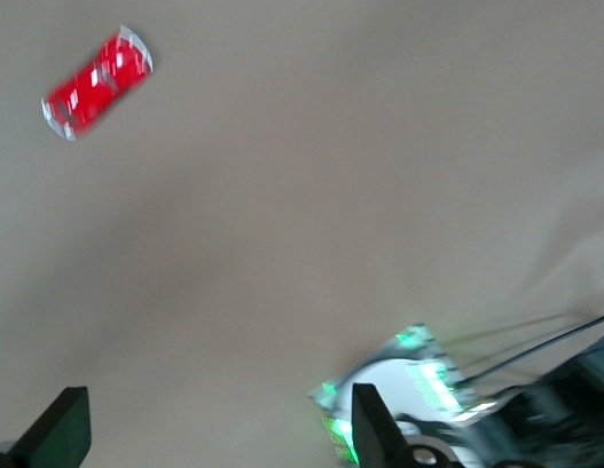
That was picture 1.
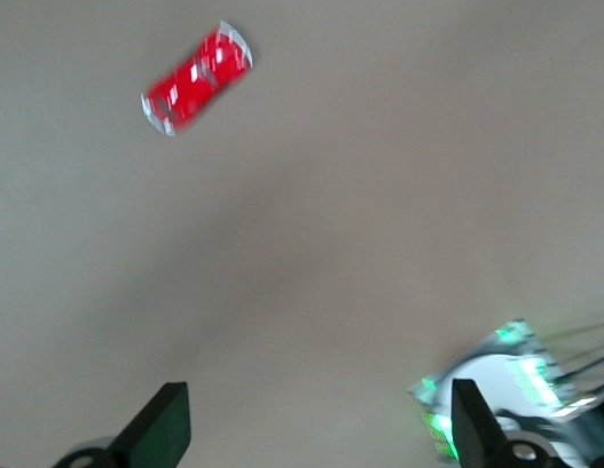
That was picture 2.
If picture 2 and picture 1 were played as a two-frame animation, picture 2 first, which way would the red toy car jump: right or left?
left
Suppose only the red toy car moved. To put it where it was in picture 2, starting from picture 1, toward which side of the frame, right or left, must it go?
right
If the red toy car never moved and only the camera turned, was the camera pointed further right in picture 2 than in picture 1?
no
